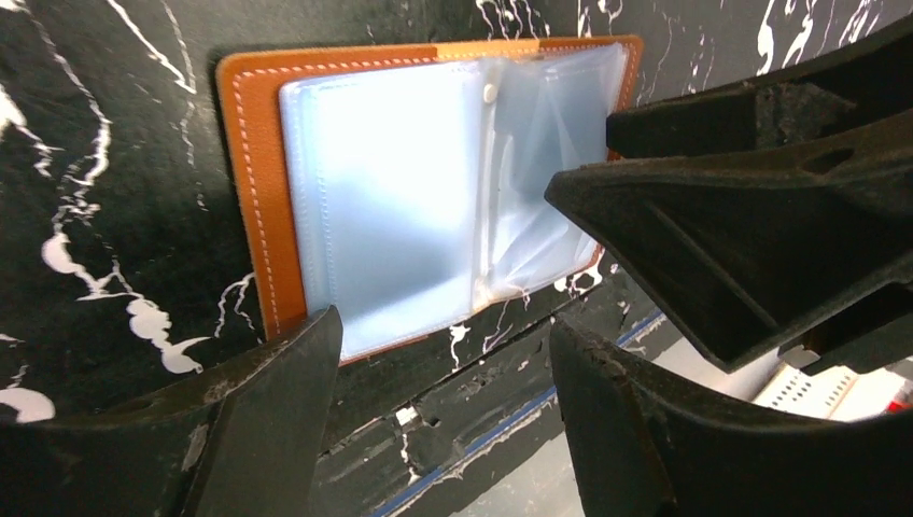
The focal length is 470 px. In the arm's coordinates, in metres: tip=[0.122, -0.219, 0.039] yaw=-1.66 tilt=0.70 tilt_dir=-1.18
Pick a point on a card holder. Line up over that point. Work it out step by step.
Card holder: pixel (429, 145)
Going straight down, the gripper lands at: (402, 284)
Error right in the picture ≈ 0.012 m
Error up in the picture ≈ 0.048 m
Picture right, in the arm's axes = (cos(yaw), sin(yaw)) = (cos(-1.66), sin(-1.66)) = (-0.089, -0.996)
Picture up, in the arm's axes = (-sin(yaw), cos(yaw)) = (0.996, -0.089)
Move = error right × picture right + error up × picture up = 0.012 × (-0.089, -0.996) + 0.048 × (0.996, -0.089) = (0.047, -0.016) m
Target = tip + move = (0.122, -0.219) + (0.047, -0.016) = (0.169, -0.235) m
Length of the move = √(0.047² + (-0.016)²) = 0.050 m
Already lined up (within 0.02 m)? 0.050 ≥ 0.02, so no
